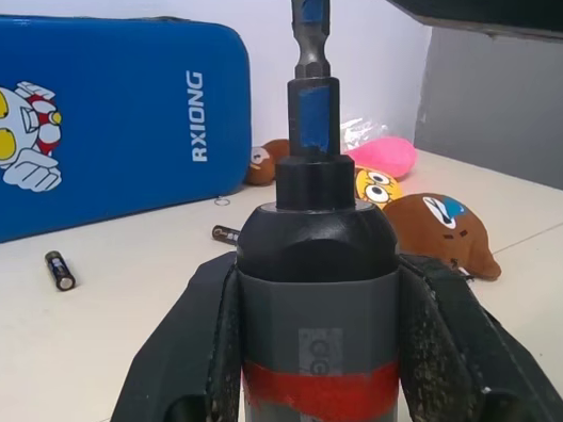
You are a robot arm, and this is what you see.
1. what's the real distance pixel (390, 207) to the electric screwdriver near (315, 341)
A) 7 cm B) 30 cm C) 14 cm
B
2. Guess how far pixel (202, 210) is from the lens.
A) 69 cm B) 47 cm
B
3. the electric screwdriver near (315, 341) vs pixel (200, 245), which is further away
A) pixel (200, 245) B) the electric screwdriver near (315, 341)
A
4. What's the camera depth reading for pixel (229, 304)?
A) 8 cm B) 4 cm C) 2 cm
A
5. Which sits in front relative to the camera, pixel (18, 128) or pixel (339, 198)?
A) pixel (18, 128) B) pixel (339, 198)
B
